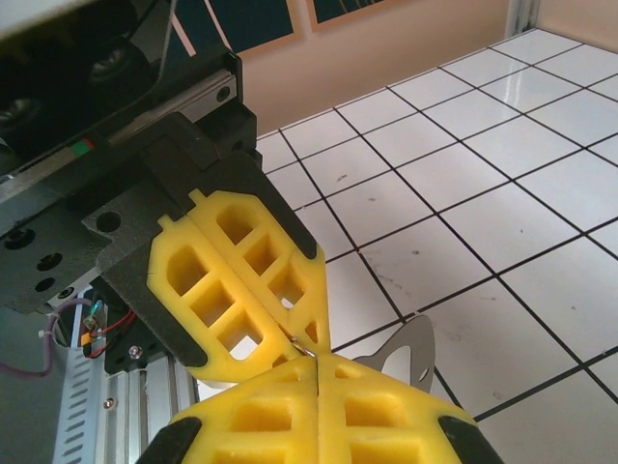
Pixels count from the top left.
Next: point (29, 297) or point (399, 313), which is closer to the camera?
Point (29, 297)
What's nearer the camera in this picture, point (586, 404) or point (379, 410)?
Point (379, 410)
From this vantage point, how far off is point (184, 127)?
10.8 cm
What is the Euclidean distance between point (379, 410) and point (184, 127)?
8.8 cm
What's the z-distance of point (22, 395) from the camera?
38.6 cm
